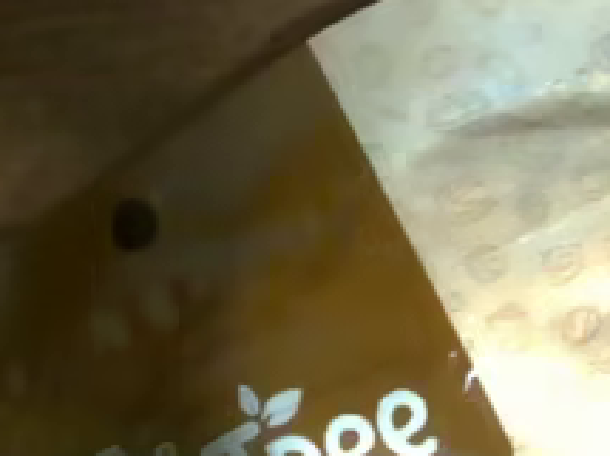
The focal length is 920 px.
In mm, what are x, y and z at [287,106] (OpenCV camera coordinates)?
(-3, -17, 130)

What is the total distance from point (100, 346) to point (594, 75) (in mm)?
78

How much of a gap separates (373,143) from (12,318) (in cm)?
5.9

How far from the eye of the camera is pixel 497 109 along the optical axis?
126 mm

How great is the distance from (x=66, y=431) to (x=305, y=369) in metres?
0.036

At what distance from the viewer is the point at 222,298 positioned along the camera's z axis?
125mm

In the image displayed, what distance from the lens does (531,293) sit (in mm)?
121

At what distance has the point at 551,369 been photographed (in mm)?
121

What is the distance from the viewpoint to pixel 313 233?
0.124 metres

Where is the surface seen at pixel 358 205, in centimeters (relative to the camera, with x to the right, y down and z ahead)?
(0.7, -0.3, 12.4)

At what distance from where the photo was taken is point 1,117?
0.461ft

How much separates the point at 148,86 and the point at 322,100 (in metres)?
0.027

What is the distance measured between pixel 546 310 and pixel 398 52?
40 mm

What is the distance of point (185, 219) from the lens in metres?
0.131

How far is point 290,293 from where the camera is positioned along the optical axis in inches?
4.84

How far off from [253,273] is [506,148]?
0.124ft

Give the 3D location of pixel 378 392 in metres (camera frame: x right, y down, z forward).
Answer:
(0.009, 0.022, 0.121)

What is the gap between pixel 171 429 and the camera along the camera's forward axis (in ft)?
0.409
